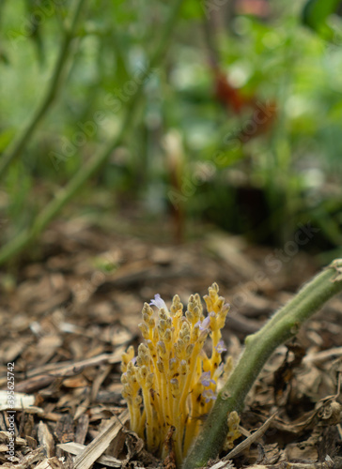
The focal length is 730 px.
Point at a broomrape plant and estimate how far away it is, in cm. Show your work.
Location: (178, 371)
Endpoints: (161, 454), (193, 295)
Size in the image = √((193 − 161)² + (454 − 295)²) = 162 px
True size ≈ 9.5 cm
Distance = focal length × true size / size in the image = 730 × 9.5 / 162 = 42.8 cm
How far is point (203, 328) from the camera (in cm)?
42.4
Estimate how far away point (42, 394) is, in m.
0.48
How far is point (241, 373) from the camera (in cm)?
43.5
